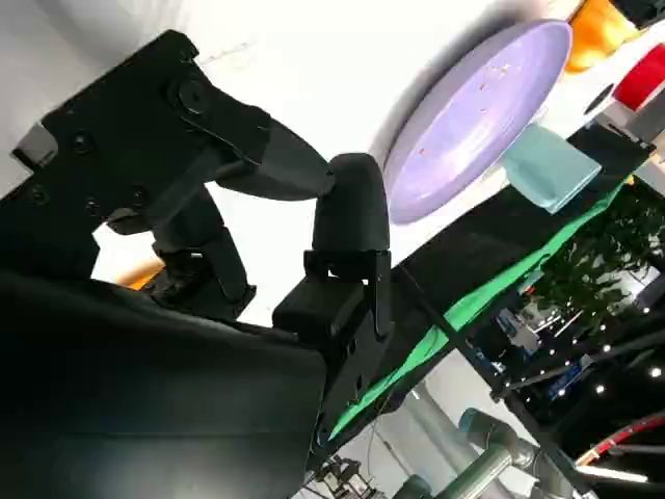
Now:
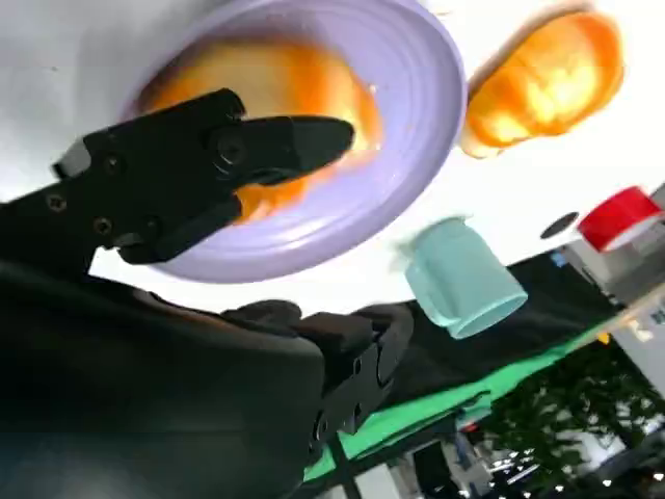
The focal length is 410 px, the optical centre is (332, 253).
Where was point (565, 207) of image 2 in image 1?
[605, 83]
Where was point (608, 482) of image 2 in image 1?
[647, 309]
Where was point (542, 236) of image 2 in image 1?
[586, 112]
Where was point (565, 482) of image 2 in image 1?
[607, 320]
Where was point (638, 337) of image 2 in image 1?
[661, 169]
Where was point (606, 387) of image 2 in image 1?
[634, 224]
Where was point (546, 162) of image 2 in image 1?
hidden
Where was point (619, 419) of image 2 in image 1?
[652, 250]
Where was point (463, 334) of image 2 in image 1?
[557, 209]
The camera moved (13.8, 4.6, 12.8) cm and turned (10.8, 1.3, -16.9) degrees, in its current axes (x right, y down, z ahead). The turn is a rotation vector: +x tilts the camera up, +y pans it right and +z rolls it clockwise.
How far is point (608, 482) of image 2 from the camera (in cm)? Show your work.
In image 1: (647, 309)
Lens distortion: small
Without the rotation = (647, 309) rotated by (-10.8, -1.3, 16.9) degrees = (610, 483)
Shift in x = 610 - 608 = 2 px, too small to triangulate
Depth: about 401.9 cm
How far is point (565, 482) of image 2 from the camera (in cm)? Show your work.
In image 1: (607, 320)
Lens distortion: small
Without the rotation = (607, 320) rotated by (-10.8, -1.3, 16.9) degrees = (568, 482)
Shift in x = 568 - 565 = 3 px, too small to triangulate
Depth: about 404.9 cm
